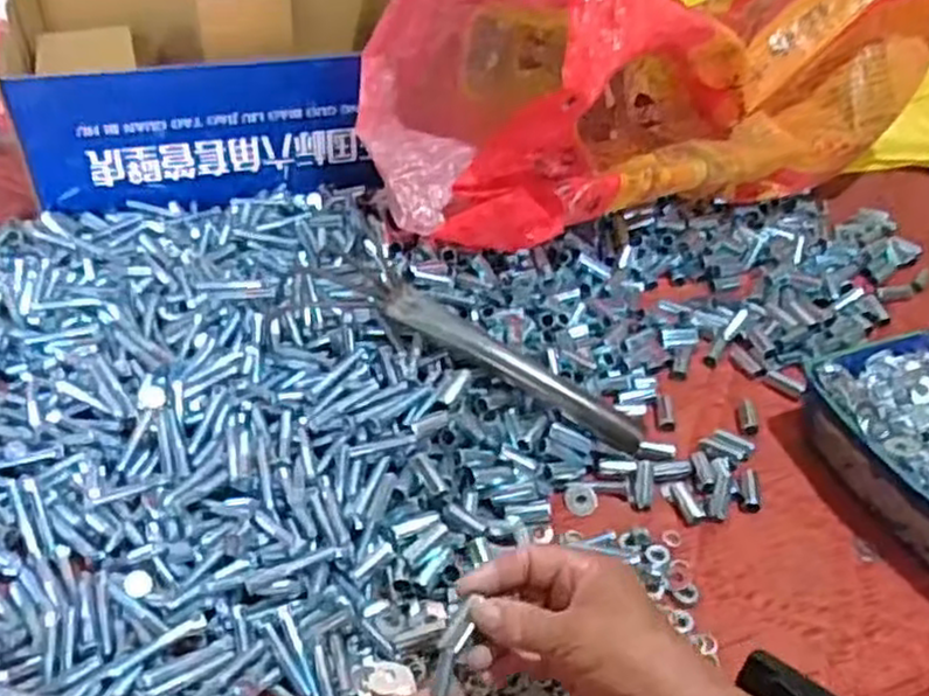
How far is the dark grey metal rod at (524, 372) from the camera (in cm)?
64.0
